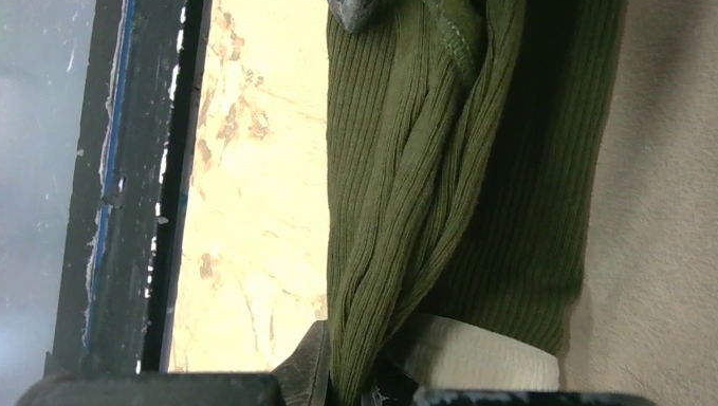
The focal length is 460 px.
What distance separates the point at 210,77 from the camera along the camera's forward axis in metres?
0.223

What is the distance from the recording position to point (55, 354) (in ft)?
1.039

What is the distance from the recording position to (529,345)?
0.120 metres

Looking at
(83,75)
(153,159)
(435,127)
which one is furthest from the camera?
(83,75)

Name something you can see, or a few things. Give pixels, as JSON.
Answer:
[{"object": "cream waistband", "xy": [479, 356]}]

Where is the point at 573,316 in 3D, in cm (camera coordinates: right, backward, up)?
(5.6, -12.3, -3.0)

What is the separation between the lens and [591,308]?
120 mm

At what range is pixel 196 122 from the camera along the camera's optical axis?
0.229 meters

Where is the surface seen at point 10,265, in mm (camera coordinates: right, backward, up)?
(-298, -379, -54)

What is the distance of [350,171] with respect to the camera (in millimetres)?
116

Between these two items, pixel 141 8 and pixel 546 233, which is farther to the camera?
pixel 141 8

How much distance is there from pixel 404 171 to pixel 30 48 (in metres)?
0.397

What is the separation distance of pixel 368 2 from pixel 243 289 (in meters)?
0.144

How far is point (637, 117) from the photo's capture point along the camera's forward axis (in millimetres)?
114

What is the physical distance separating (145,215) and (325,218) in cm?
13.2

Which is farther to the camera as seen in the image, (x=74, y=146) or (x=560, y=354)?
(x=74, y=146)

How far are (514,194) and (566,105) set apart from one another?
2.6 cm

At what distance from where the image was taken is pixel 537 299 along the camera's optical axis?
123 mm
